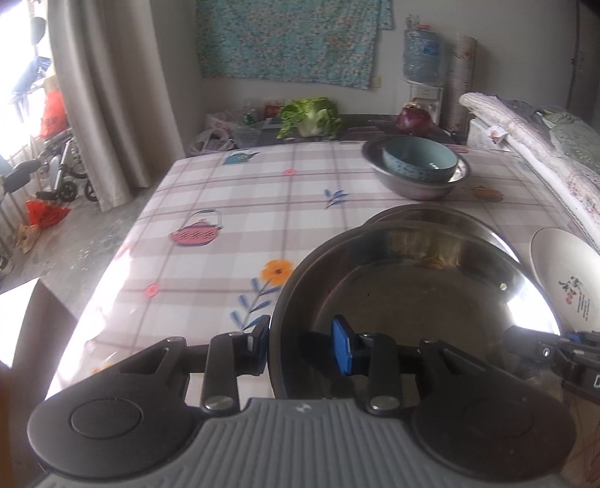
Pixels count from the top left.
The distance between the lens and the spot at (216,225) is 0.358 m.
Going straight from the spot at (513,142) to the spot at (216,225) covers 0.724 m.
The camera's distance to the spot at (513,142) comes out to 0.520 m.
